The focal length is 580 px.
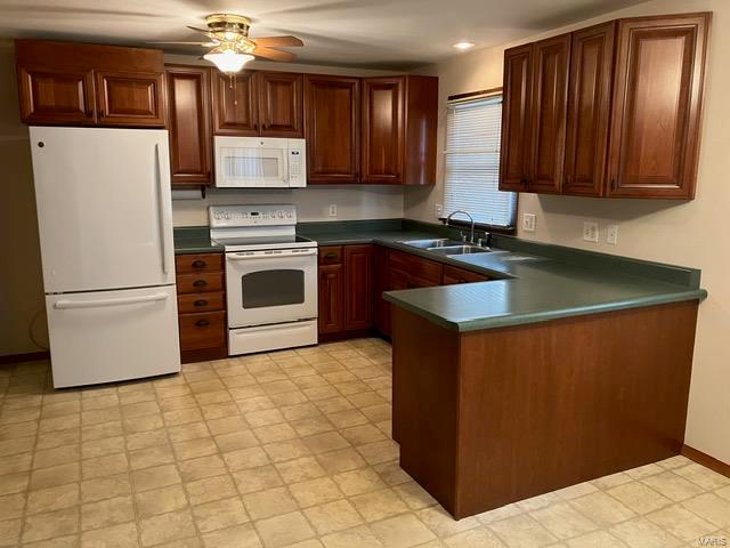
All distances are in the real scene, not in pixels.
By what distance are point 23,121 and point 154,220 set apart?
1.00m

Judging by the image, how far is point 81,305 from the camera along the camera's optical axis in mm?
3752

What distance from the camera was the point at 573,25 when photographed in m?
3.46

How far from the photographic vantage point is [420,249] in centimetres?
423

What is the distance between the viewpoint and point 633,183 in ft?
9.28

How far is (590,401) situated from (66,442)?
269 centimetres

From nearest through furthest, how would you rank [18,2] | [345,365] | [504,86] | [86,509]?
[86,509]
[18,2]
[504,86]
[345,365]

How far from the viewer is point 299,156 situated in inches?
183

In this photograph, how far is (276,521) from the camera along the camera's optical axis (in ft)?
7.95

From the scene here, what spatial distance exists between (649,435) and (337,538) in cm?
163

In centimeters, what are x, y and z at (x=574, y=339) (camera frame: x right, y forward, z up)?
(91, 253, -29)

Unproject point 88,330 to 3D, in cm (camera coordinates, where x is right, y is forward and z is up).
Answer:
(-181, 381, -37)

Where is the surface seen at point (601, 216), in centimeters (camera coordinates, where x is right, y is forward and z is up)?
(136, 335, 33)

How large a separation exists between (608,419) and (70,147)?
3.38 meters

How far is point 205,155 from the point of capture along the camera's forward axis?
439 centimetres

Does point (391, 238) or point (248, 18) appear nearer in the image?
point (248, 18)

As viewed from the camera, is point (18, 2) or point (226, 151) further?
point (226, 151)

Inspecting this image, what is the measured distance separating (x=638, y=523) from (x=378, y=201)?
3618 mm

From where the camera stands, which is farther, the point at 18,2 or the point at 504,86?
the point at 504,86

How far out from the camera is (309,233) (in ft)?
16.8

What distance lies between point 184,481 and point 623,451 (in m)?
2.10

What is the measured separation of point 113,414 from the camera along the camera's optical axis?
3.49 m

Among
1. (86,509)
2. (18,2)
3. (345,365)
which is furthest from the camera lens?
(345,365)
